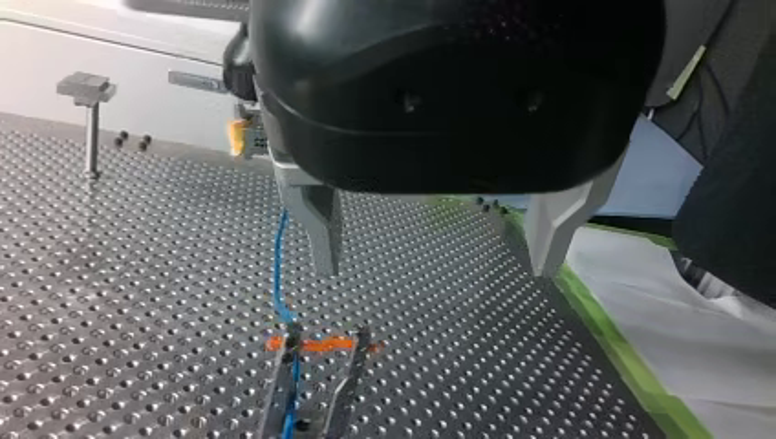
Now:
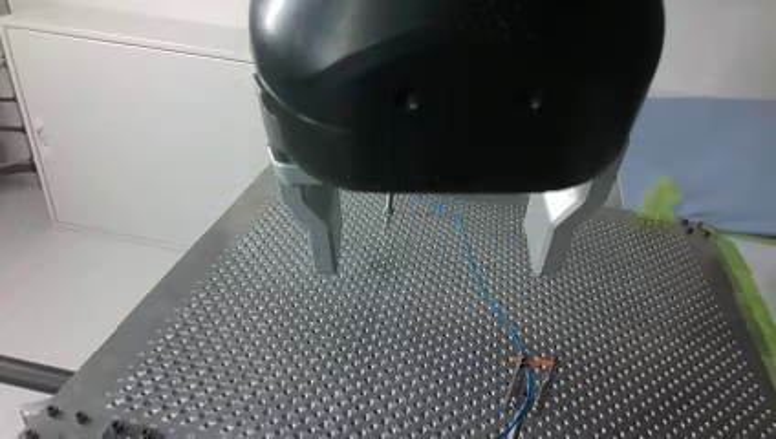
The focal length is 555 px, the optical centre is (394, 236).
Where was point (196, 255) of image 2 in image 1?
out of view
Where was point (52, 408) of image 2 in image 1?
out of view
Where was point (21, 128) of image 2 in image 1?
out of view
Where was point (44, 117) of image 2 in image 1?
out of view
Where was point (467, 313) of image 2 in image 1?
[210, 297]
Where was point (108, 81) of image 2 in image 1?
out of view
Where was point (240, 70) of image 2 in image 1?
out of view
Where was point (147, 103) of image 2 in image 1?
out of view
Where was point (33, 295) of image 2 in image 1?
out of view
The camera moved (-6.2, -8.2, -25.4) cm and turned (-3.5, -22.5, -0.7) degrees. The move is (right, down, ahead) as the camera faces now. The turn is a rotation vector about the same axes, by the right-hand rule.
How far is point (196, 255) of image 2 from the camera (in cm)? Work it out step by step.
In image 1: out of view, so can't triangulate
Depth by eye ≈ 79.2 cm
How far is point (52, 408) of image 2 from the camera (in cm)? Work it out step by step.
In image 1: out of view, so can't triangulate
Depth by eye ≈ 55.2 cm
